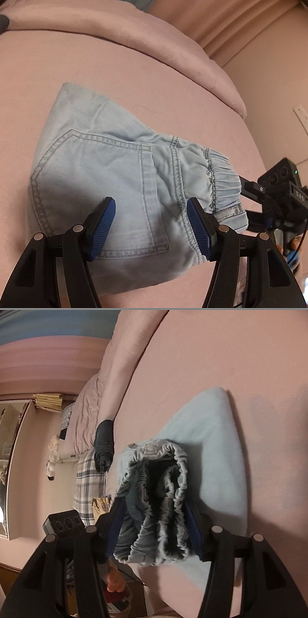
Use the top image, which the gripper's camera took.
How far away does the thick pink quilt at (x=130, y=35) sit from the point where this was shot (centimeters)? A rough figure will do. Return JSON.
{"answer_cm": 37}

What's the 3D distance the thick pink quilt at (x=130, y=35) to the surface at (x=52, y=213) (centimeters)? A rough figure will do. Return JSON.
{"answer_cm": 51}

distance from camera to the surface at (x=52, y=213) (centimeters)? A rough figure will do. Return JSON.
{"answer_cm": 11}

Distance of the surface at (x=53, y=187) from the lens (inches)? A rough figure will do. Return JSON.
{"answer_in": 4}

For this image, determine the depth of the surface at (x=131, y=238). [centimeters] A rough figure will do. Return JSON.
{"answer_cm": 12}

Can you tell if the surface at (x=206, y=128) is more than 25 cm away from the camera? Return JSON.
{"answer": true}

